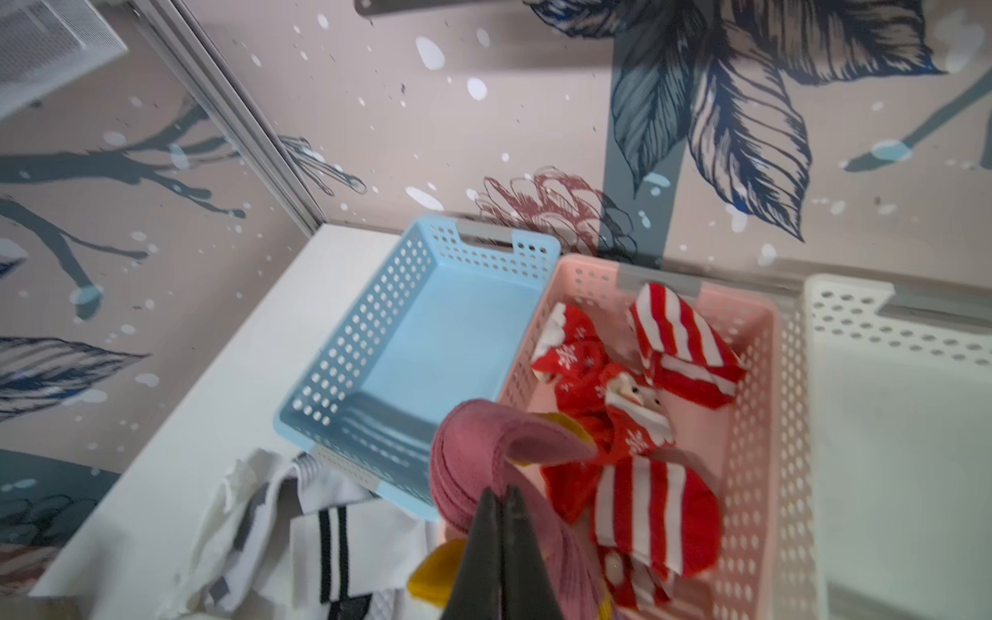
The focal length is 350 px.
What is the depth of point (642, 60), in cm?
33.2
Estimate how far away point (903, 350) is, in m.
0.333
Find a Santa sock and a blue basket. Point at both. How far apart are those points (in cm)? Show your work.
Santa sock: pixel (690, 362), depth ~ 32.7 cm
Blue basket: pixel (418, 352), depth ~ 45.5 cm
Gap in the image plane ~ 28.4 cm
Depth gap = 45.5 - 32.7 = 12.8 cm
Total distance = sqrt(gap in the image plane**2 + depth gap**2) = sqrt(28.4**2 + 12.8**2) = 31.2 cm
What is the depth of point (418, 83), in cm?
42.5
